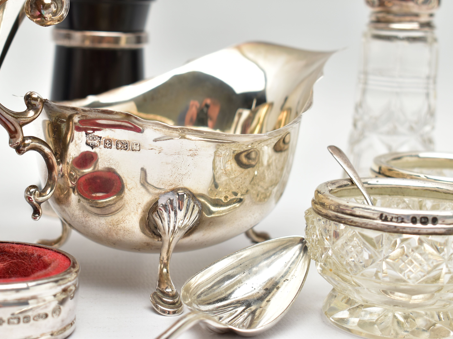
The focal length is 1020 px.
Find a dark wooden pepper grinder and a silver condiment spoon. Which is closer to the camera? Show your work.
Dark wooden pepper grinder: at (100, 37), depth ≈ 50.4 cm
Silver condiment spoon: at (350, 171), depth ≈ 36.7 cm
Comparison: 36.7 < 50.4
Closer to the camera: silver condiment spoon
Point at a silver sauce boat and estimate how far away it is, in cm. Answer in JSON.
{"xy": [159, 143], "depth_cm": 35.8}
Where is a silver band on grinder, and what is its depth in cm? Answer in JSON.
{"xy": [98, 38], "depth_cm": 50.4}
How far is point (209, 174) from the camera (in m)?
0.365
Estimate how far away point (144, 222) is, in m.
0.364
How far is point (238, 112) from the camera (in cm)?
45.6
